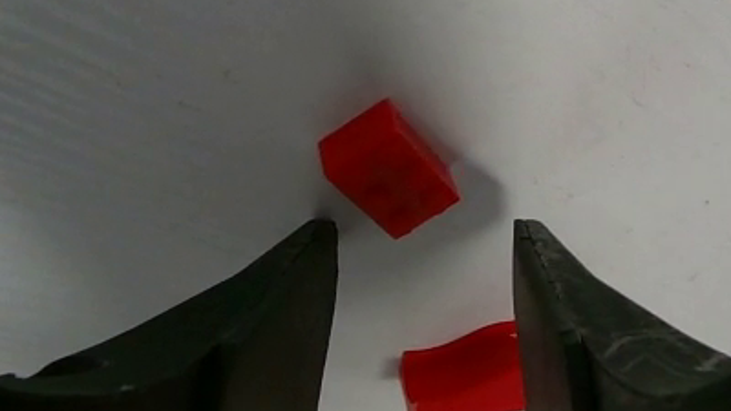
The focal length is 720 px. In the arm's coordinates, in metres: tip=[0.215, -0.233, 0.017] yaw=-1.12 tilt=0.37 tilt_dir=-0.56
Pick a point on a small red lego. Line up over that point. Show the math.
Small red lego: pixel (377, 159)
Spot straight below the gripper: (421, 233)
Offset right in the picture ≈ -0.008 m
Offset up in the picture ≈ 0.024 m
Picture right, in the arm's axes = (cos(yaw), sin(yaw)) = (cos(-1.12), sin(-1.12)) = (0.436, -0.900)
Picture up, in the arm's axes = (-sin(yaw), cos(yaw)) = (0.900, 0.436)
Move = offset right × picture right + offset up × picture up = -0.008 × (0.436, -0.900) + 0.024 × (0.900, 0.436) = (0.018, 0.018) m
New position = tip + move = (0.215, -0.233) + (0.018, 0.018) = (0.233, -0.215) m
Length of the move = √(0.018² + 0.018²) = 0.025 m
Lined up already (within 0.02 m)? 0.025 ≥ 0.02, so no
